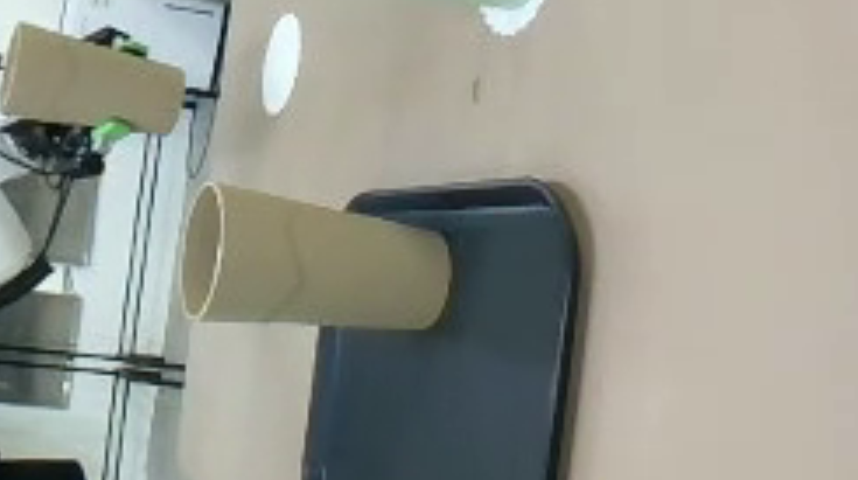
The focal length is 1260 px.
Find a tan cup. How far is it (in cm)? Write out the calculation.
Location: (264, 261)
Edge pixels: (185, 247), (446, 299)
Size in the image = √((446 - 185)² + (299 - 247)²) = 266 px
Real size ≈ 17.0 cm
Distance = focal length · real size / size in the image = 1260 · 17.0 / 266 = 80.5 cm
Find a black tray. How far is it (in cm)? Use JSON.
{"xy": [436, 429], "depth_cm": 78.9}
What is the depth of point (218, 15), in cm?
475.3
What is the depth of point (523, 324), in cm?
70.3
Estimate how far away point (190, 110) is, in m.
4.75
